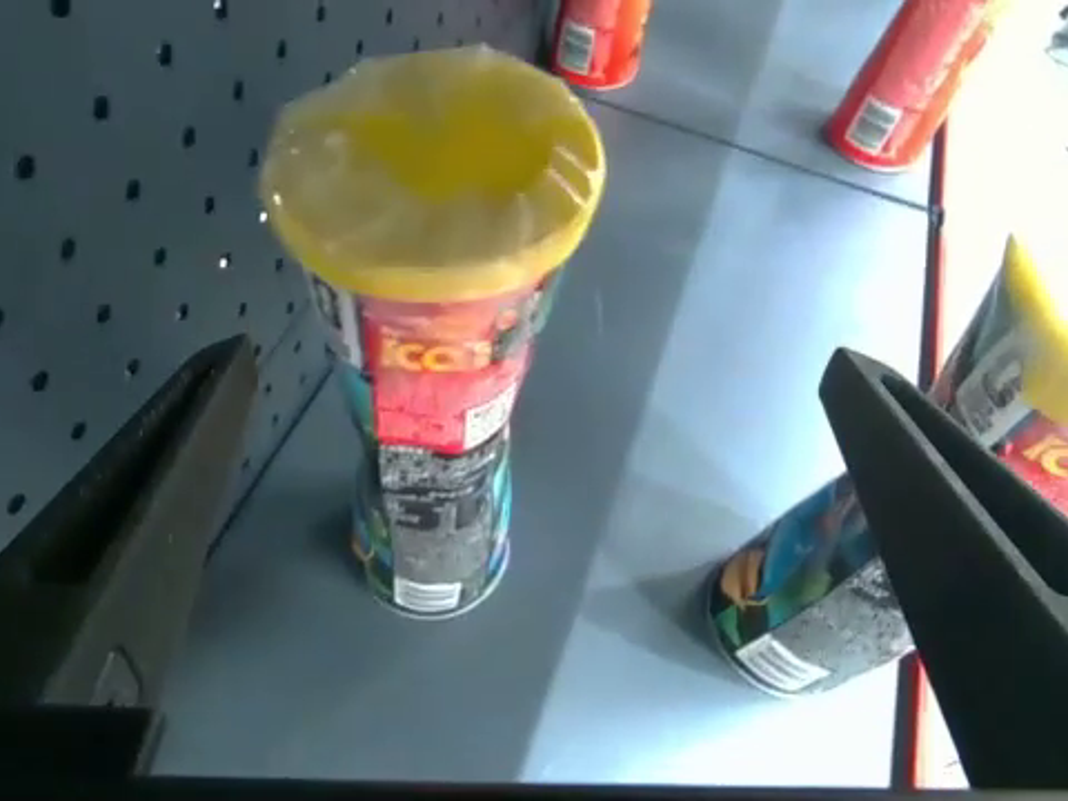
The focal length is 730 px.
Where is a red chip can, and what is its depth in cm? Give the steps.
Position in the image: (888, 119)
Edges: (876, 48), (953, 96)
Size in pixels = sqrt((953 - 876)^2 + (96 - 48)^2) = 91 px
Actual size: about 5.7 cm
Distance = focal length * actual size / size in pixels = 730 * 5.7 / 91 = 45.7 cm
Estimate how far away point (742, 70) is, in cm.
56.6
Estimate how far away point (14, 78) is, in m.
0.137
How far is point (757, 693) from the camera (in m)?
0.298
